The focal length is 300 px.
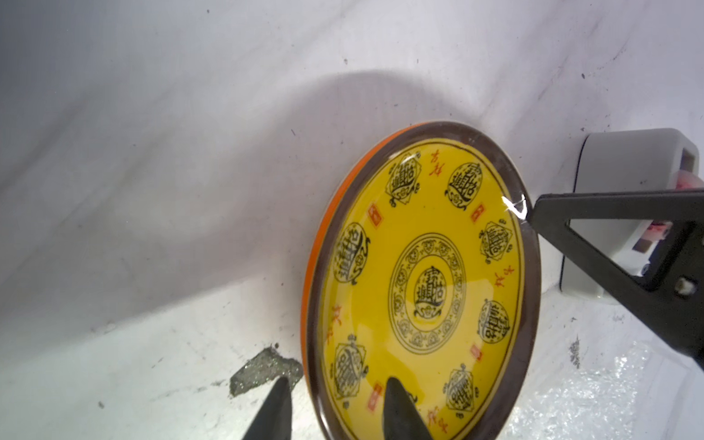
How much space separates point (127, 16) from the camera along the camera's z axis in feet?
0.318

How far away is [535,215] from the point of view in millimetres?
170

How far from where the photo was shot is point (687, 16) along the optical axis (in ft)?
0.954

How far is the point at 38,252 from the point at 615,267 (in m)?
0.235

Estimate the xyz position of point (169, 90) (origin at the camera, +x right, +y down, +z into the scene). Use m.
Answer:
(-0.063, -0.042, 0.104)

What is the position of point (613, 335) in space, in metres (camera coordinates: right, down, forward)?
(0.229, 0.095, 0.271)

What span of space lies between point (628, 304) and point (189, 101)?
213 mm

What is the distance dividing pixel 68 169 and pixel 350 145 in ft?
0.328

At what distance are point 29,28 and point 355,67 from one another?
10.8cm

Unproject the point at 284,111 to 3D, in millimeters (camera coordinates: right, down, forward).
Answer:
(-28, -41, 122)

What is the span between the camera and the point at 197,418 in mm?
116

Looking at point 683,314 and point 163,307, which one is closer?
point 163,307

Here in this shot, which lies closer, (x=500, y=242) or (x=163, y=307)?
(x=163, y=307)

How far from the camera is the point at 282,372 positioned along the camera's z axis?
0.428 feet

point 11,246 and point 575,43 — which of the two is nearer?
point 11,246

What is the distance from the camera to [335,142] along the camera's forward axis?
13.4cm

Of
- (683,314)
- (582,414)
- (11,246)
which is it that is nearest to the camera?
(11,246)

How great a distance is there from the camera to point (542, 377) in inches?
8.89

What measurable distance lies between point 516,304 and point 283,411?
152mm

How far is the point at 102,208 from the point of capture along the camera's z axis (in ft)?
0.318

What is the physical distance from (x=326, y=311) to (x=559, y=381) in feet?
0.738

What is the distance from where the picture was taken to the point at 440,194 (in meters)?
0.146

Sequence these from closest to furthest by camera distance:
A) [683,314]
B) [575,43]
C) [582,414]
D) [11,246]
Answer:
[11,246] < [683,314] < [575,43] < [582,414]
